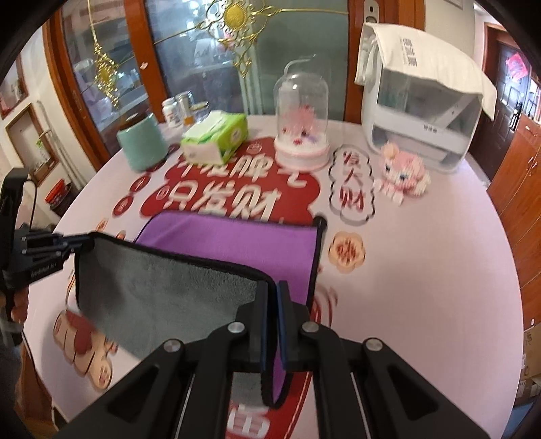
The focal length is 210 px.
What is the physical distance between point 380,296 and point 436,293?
0.092 m

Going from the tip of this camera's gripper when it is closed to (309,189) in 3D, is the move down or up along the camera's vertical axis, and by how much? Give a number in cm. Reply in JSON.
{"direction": "up", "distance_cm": 10.8}

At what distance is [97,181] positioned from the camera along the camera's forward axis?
456 millimetres

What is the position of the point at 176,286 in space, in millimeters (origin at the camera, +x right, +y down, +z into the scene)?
(-70, 40, 139)

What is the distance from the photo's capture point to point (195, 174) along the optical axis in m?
0.390

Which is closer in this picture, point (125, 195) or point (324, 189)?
point (324, 189)

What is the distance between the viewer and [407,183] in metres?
0.274

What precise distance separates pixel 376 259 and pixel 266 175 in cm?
23.4

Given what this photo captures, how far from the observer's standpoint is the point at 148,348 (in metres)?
0.146

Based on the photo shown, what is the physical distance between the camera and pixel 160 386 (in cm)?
4.3

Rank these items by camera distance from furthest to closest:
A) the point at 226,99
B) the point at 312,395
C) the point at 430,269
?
the point at 226,99
the point at 430,269
the point at 312,395

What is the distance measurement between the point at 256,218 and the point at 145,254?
0.178 meters

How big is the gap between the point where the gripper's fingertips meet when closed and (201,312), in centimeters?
5.6

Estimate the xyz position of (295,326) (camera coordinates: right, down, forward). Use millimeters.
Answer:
(10, 39, 80)

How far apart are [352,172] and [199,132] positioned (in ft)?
1.026

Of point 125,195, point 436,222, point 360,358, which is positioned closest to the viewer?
point 360,358

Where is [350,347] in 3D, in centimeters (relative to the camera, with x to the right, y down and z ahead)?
(3.1, 4.5, 6.8)

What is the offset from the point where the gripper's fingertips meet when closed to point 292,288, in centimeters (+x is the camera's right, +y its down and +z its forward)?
(2.3, 2.9, 10.4)

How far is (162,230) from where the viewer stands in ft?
0.994

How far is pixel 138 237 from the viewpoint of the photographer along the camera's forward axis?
300mm

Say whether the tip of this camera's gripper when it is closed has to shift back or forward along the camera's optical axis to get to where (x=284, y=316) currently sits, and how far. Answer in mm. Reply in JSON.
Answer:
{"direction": "back", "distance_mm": 44}

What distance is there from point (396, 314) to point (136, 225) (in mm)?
430

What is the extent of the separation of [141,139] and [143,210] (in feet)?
0.575

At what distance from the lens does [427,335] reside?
17.7 cm

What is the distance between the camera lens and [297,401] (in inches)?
6.29

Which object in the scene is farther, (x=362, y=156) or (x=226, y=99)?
(x=226, y=99)

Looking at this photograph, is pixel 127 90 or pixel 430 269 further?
pixel 127 90
